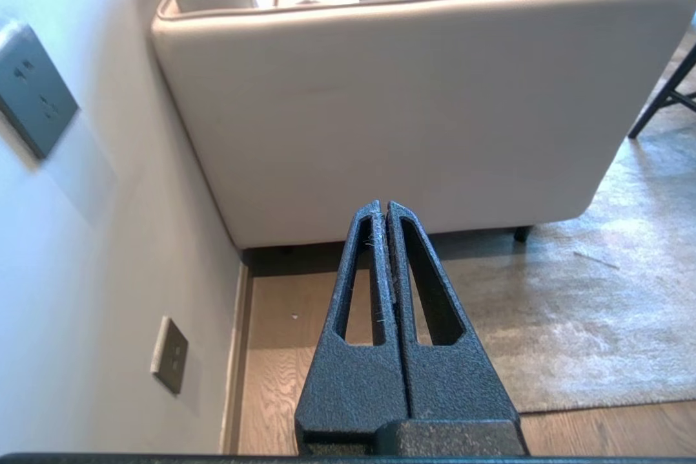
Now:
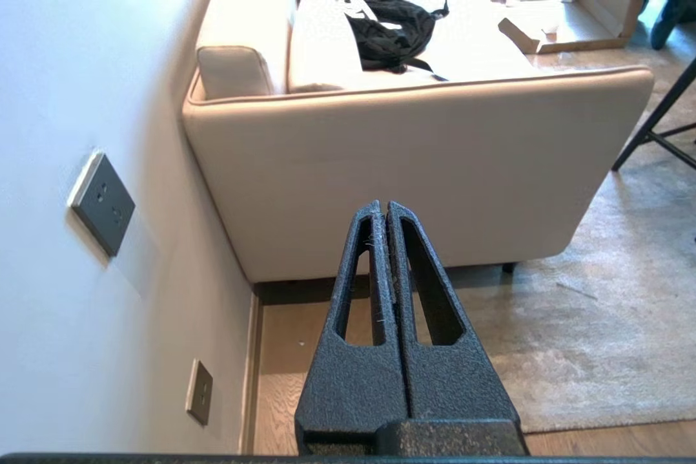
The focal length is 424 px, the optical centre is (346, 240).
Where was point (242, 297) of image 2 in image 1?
[228, 262]
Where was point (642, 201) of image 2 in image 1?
[664, 168]
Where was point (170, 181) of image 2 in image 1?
[132, 99]
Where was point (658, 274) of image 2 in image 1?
[685, 242]
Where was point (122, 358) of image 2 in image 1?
[55, 287]
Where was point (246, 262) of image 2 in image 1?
[232, 223]
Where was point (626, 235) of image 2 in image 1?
[648, 203]
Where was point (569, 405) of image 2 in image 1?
[592, 381]
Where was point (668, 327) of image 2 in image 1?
out of view
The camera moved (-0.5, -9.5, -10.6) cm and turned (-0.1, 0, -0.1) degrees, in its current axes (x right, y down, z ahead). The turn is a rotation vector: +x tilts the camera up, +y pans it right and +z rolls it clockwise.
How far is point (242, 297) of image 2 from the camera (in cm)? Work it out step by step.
Match in image 1: (228, 262)
Lens distortion: small
With the camera's turn undone = (228, 262) rotated by (0.1, 0, 0.1) degrees = (228, 261)
Disparity in y = 261 - 297 = -36 px
Pixels from centre = 261 - 240 = 21 px
Depth = (focal length × move down - pixels from centre × move ahead) / disparity = (424 × (-9.5) - 21 × (-10.6)) / (-36) = (-4028 - (-222.6)) / (-36) = -3805.4 / (-36) = 105.7 cm
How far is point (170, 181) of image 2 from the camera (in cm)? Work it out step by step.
Match in image 1: (132, 99)
Lens distortion: small
With the camera's turn undone = (132, 99) rotated by (0.1, 0, 0.1) degrees = (132, 98)
Disparity in y = 98 - 181 = -83 px
Pixels from centre = 98 - 240 = -142 px
Depth = (focal length × move down - pixels from centre × move ahead) / disparity = (424 × (-9.5) - (-142) × (-10.6)) / (-83) = (-4028 - 1505.2) / (-83) = -5533.2 / (-83) = 66.7 cm
